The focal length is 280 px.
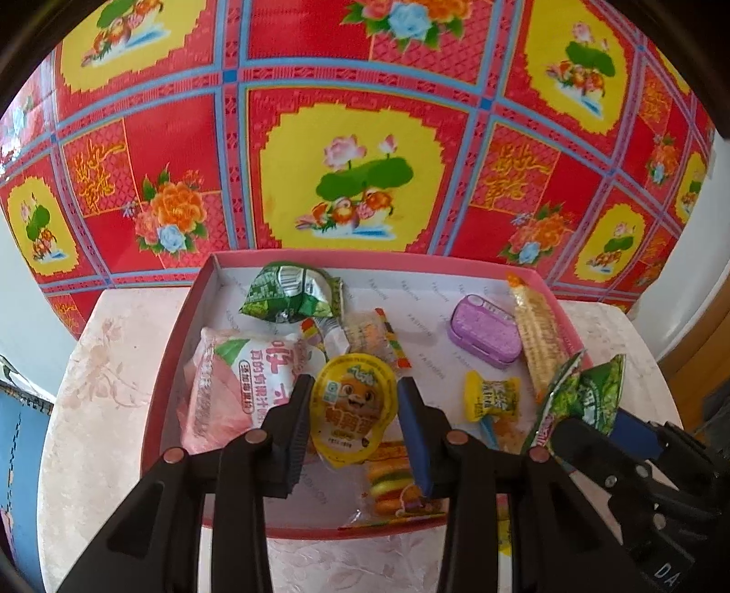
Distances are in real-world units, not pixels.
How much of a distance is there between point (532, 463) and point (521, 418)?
0.385 feet

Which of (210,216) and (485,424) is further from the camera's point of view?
(210,216)

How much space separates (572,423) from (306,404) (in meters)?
0.112

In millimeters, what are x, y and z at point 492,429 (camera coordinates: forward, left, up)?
(137, -81, -69)

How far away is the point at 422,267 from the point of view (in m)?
0.213

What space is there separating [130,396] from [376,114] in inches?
8.98

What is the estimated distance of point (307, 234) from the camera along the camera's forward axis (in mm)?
187

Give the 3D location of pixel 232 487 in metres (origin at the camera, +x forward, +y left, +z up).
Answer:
(0.055, 0.030, -0.045)

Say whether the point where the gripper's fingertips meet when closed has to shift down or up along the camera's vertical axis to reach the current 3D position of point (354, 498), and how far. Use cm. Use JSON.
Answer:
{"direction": "down", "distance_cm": 5.9}

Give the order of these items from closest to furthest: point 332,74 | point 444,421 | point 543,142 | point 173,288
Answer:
point 444,421 < point 332,74 < point 543,142 < point 173,288

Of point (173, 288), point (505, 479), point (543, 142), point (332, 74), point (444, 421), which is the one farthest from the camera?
point (173, 288)

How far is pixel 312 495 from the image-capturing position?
116 millimetres

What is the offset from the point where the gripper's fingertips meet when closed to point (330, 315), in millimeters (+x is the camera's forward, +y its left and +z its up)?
(30, 13, 32)

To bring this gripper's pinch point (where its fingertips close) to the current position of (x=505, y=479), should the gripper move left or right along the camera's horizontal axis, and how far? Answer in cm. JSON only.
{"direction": "right", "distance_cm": 4.4}

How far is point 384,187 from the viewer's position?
0.541ft

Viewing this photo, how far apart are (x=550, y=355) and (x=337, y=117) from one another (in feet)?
0.655

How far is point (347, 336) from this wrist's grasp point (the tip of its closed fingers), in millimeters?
35

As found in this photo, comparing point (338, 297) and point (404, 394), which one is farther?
point (338, 297)

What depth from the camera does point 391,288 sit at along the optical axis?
22.1 centimetres

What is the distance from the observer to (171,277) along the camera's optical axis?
0.196 metres

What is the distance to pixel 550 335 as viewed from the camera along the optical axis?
0.163 meters

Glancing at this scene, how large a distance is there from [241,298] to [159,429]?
11.3 cm

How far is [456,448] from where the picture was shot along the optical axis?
0.071 m

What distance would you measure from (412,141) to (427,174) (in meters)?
0.025

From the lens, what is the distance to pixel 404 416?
102 mm

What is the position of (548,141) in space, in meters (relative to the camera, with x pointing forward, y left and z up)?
(0.134, -0.138, 0.120)

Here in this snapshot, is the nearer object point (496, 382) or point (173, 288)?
point (496, 382)
